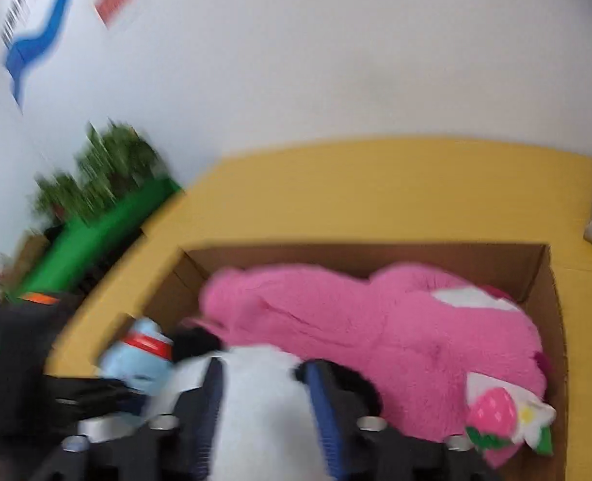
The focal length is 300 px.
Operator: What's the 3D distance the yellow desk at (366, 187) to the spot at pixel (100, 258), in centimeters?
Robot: ~91.5 centimeters
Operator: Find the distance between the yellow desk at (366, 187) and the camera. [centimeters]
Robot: ~46.3 centimeters
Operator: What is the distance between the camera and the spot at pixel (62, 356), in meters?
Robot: ~0.384 meters
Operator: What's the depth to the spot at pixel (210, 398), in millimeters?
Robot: ~86 millimeters
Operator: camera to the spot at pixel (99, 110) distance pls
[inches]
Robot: ~37.3 inches
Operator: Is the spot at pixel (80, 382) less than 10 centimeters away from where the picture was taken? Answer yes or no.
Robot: no
